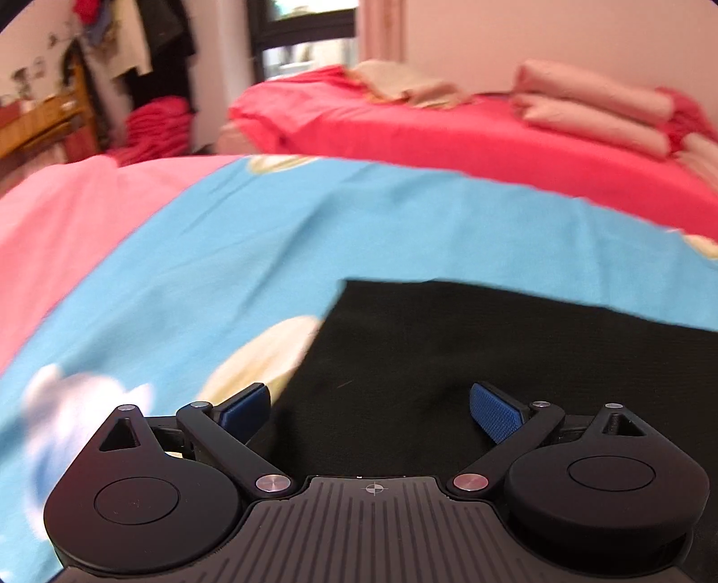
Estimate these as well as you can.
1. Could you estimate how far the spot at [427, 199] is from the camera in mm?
319
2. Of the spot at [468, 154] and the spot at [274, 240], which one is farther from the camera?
spot at [468, 154]
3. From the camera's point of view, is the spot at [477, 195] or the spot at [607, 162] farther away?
spot at [607, 162]
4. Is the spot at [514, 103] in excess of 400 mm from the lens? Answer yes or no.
Yes
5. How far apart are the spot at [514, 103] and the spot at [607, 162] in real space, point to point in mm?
349
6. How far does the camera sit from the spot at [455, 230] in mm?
280
